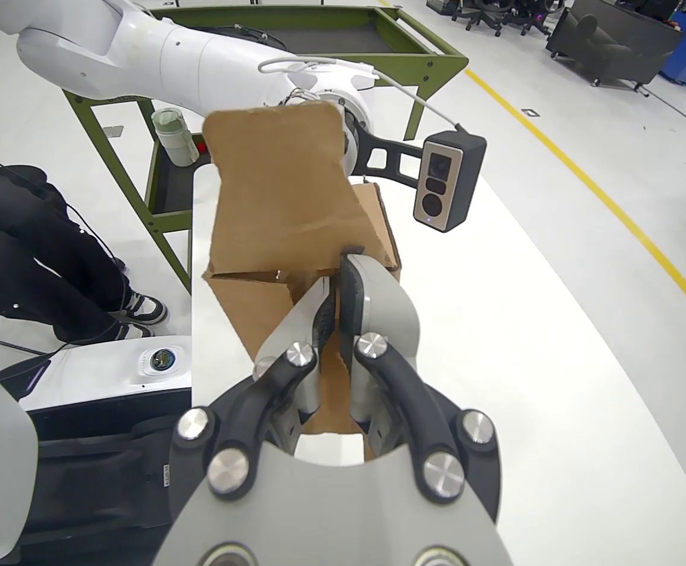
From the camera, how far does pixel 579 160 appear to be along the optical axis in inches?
75.27

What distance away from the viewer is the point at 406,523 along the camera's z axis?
51mm

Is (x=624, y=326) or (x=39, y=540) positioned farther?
(x=624, y=326)

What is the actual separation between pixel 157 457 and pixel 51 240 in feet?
1.82

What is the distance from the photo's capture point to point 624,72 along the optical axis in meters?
2.69

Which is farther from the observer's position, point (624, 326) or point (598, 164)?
point (598, 164)

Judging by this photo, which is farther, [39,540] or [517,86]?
[517,86]

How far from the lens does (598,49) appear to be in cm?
263.4

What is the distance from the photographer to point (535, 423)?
0.36 meters

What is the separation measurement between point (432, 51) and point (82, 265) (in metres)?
0.99

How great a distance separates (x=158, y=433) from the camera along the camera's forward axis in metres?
0.61

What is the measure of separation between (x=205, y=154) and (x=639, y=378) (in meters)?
1.82

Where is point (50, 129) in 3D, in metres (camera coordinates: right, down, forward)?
(-1.795, -0.939, 1.579)

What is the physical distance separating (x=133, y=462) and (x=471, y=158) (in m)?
0.78

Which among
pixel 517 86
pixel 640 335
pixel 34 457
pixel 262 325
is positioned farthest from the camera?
pixel 517 86

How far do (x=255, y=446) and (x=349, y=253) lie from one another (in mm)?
85

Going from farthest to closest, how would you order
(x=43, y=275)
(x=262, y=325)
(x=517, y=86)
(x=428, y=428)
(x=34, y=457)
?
(x=517, y=86) → (x=43, y=275) → (x=34, y=457) → (x=262, y=325) → (x=428, y=428)

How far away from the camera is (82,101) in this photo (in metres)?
0.43

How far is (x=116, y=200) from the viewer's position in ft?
4.30

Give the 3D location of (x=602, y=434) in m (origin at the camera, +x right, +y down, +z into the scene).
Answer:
(0.342, 0.202, 0.356)

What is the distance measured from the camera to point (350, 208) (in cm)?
11.9

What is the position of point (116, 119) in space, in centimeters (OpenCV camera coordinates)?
(-142.1, -101.1, 166.3)

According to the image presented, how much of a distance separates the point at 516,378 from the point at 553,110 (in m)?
2.95
